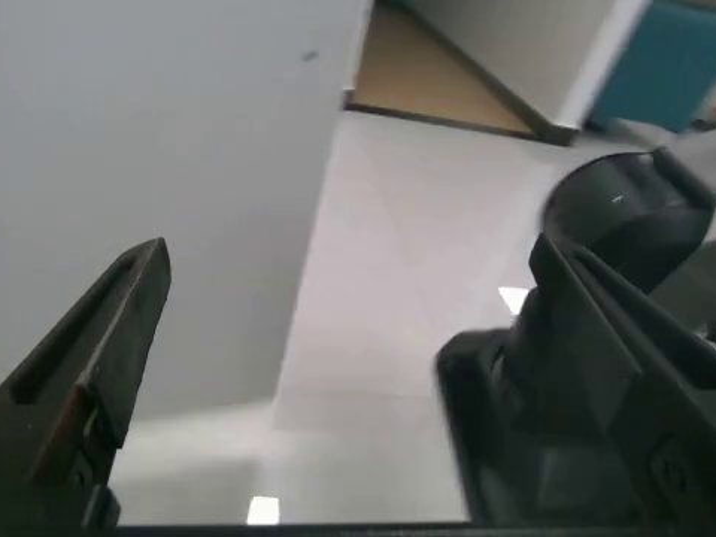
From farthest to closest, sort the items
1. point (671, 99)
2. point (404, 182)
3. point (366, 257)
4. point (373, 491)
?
1. point (671, 99)
2. point (404, 182)
3. point (366, 257)
4. point (373, 491)

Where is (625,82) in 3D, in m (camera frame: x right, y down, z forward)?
(1.007, -0.701, 1.930)

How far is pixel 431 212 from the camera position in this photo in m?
1.386

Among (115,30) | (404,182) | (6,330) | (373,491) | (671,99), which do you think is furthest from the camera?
(671,99)

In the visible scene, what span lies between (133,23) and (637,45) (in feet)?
6.534

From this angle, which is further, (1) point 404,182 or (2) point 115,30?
(1) point 404,182

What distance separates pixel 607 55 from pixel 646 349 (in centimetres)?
212.3

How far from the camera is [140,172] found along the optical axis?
415 millimetres

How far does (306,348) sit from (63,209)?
52.0 cm

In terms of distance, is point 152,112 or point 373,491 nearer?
point 152,112

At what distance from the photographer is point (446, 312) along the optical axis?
1.055m

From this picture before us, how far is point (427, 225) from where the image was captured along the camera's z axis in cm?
132.7

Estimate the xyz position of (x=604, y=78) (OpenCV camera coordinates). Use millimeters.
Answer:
(922, -713, 1913)

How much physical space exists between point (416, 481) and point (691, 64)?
193.7cm

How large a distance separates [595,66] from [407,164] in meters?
0.873

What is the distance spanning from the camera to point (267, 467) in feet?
2.240

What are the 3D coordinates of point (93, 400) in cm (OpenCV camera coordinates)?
(-4.6, 2.3, 8.1)

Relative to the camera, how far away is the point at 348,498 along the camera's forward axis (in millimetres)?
681

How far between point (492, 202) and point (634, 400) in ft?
5.007

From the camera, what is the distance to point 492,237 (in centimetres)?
137.8

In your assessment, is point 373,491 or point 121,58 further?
point 373,491

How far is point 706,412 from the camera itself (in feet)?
0.248

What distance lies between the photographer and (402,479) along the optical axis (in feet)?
2.413
